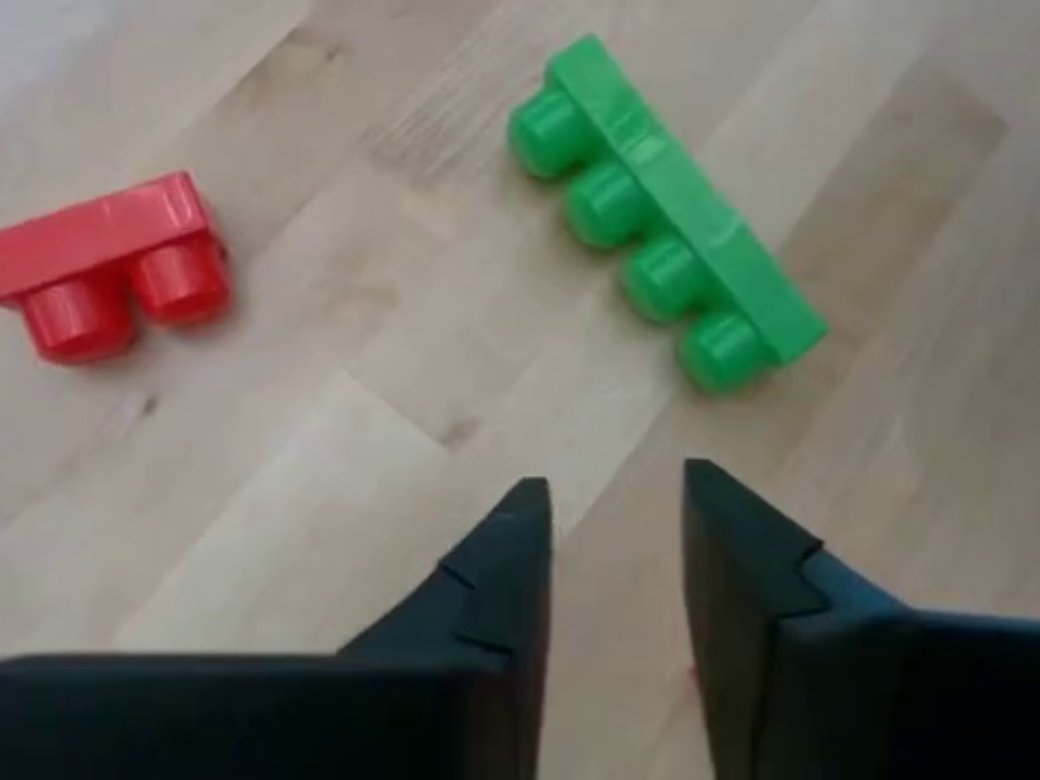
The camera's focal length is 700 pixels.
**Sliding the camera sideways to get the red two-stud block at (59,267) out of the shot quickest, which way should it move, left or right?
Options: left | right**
right

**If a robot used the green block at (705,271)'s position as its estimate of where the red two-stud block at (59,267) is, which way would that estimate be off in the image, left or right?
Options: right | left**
right

